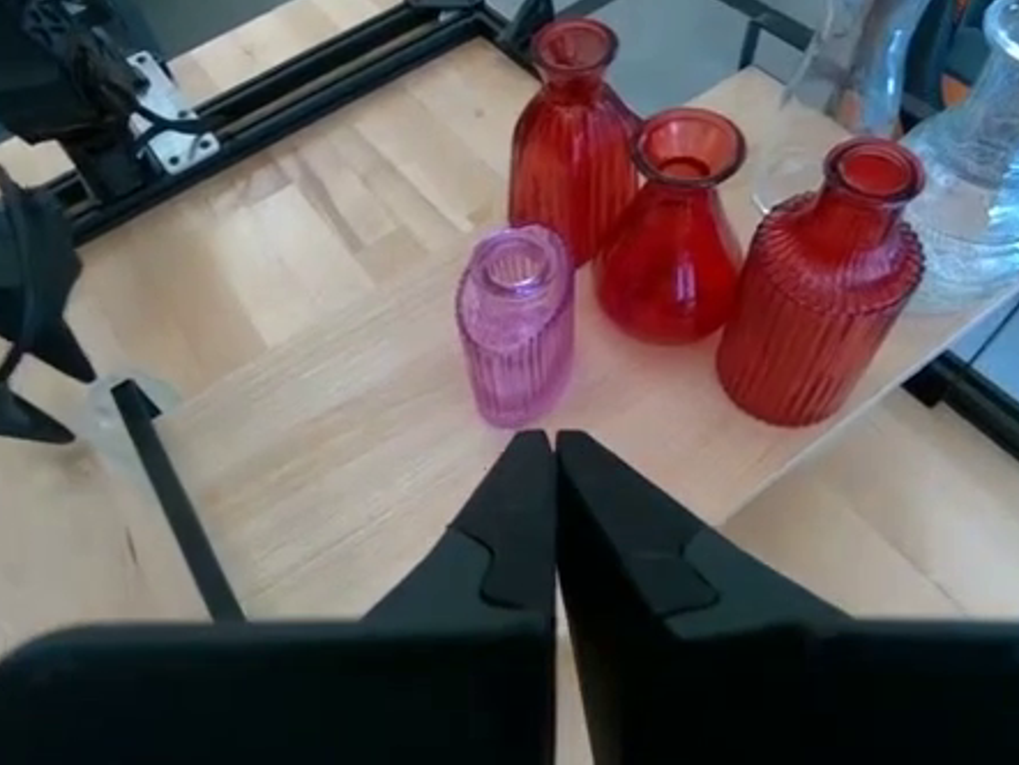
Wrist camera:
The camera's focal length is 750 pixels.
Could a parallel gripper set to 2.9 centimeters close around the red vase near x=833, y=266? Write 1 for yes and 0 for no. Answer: 0
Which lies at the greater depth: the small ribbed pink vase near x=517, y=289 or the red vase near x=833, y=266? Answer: small ribbed pink vase
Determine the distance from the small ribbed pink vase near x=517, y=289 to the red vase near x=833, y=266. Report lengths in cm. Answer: 11.2
